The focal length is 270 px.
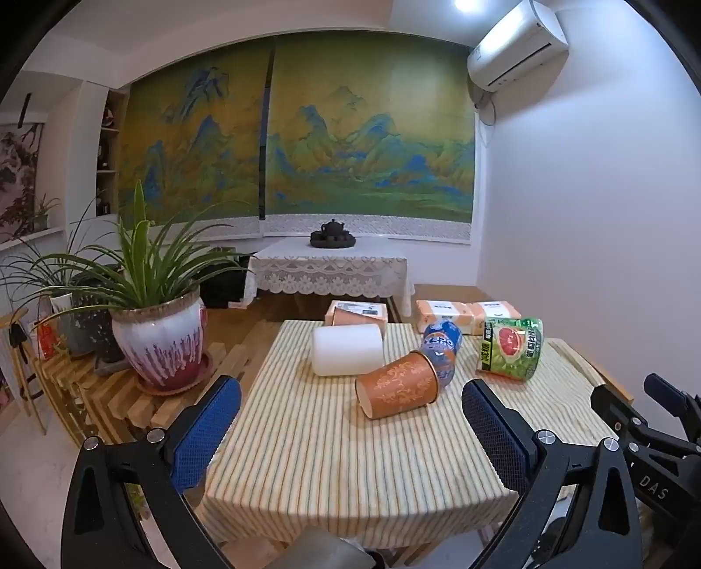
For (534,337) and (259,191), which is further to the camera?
(259,191)

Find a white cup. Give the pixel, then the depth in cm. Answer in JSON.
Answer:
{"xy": [348, 349], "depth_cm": 35.9}

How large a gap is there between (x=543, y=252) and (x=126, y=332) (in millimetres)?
1571

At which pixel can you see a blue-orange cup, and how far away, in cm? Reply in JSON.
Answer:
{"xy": [441, 342], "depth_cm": 36.5}

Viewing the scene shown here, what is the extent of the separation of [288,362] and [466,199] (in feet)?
5.85

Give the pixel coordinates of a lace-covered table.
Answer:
(328,268)

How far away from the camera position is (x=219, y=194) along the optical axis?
5.505 ft

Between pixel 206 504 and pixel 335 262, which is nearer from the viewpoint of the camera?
pixel 206 504

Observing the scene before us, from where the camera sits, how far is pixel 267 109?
148.2 centimetres

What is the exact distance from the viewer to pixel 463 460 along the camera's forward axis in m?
0.24

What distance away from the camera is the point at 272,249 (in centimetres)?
131.5

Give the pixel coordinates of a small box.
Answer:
(357, 310)

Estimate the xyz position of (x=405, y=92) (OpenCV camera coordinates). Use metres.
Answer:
(0.368, -1.439, 1.459)

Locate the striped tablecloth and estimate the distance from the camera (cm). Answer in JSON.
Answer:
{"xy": [316, 446], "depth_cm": 26.2}

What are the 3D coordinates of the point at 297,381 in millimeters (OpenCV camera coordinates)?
(-80, 122, 374)

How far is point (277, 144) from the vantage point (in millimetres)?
1586

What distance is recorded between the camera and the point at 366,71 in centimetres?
139.9

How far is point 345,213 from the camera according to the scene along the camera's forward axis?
176.7 cm

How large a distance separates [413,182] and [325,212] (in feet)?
2.11

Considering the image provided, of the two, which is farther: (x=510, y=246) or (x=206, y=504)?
(x=510, y=246)

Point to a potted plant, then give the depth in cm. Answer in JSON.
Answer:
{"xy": [160, 337], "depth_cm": 28.5}

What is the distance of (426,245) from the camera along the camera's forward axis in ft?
6.04

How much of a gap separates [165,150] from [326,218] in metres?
1.48
